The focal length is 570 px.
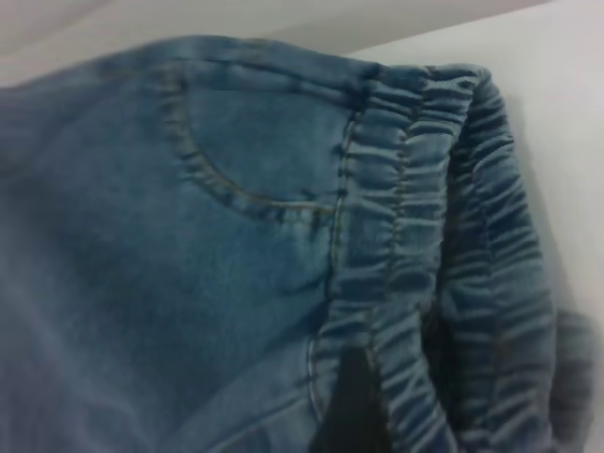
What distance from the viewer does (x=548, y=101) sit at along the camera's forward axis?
0.257 m

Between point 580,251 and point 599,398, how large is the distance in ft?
0.186

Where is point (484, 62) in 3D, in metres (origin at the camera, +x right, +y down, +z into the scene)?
(0.092, -0.083, 0.283)

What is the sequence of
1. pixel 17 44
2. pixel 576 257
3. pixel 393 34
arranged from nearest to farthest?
pixel 576 257, pixel 393 34, pixel 17 44

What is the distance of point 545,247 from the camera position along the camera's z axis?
0.242 metres

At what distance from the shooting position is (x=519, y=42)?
0.900 feet

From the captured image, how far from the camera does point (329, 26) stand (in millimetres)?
365

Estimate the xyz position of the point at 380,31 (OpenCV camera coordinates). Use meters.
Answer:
(0.049, -0.118, 0.341)

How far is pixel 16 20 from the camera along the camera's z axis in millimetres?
439

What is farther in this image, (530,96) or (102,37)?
(102,37)

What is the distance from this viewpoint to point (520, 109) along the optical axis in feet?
0.865

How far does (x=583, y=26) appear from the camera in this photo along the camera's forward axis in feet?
0.848

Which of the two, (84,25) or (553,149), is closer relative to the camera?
(553,149)

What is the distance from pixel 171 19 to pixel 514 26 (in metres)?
0.242

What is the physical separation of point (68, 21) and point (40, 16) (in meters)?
0.021

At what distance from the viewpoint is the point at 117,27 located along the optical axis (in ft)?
1.425

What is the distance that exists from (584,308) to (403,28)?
7.36 inches
